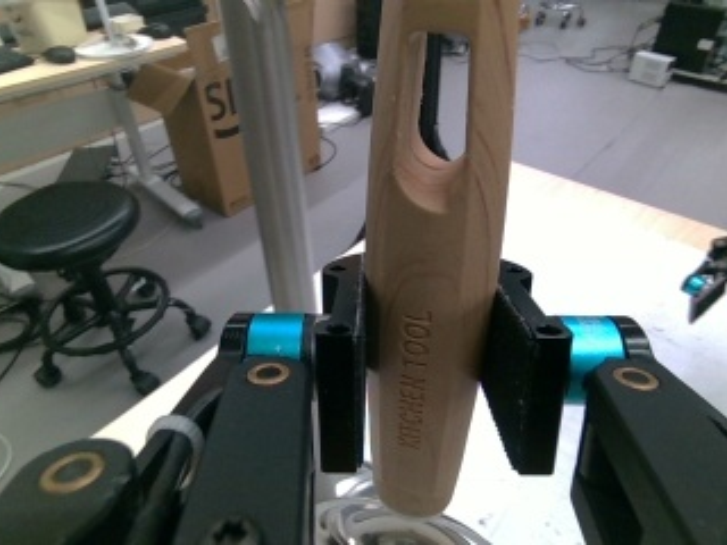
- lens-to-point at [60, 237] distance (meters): 1.1
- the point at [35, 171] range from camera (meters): 2.2
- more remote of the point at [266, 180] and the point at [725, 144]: point at [725, 144]
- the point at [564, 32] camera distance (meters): 3.6
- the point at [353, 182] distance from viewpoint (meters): 2.1
